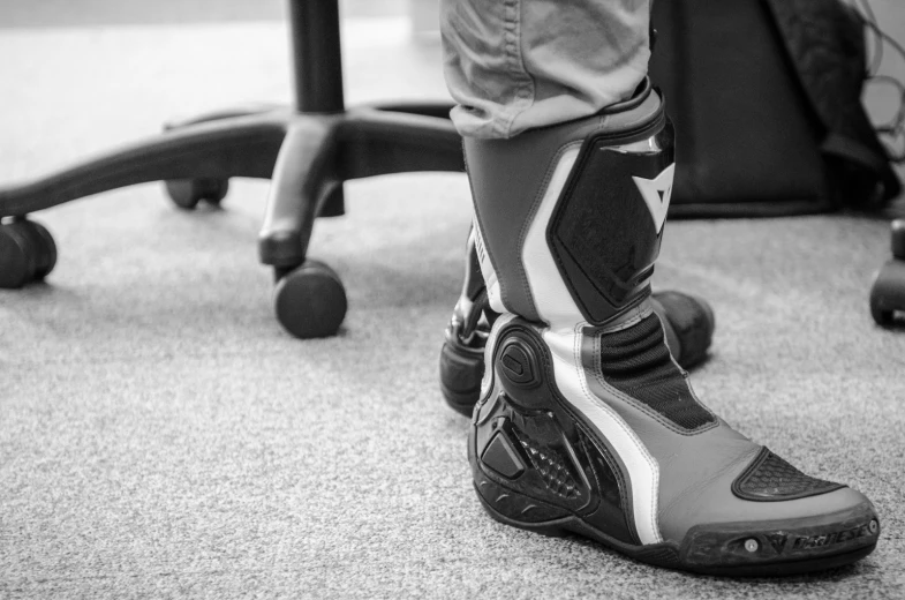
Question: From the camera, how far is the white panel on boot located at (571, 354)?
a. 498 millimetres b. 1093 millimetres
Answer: b

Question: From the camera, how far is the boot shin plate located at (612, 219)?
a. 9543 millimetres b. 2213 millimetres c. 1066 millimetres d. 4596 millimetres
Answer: c

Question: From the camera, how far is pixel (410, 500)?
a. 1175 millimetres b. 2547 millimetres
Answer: a

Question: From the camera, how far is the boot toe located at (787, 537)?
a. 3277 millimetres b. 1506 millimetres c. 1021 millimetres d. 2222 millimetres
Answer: c

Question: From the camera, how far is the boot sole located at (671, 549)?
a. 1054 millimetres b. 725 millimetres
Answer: a

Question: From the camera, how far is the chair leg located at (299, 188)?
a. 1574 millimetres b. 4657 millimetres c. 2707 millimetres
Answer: a

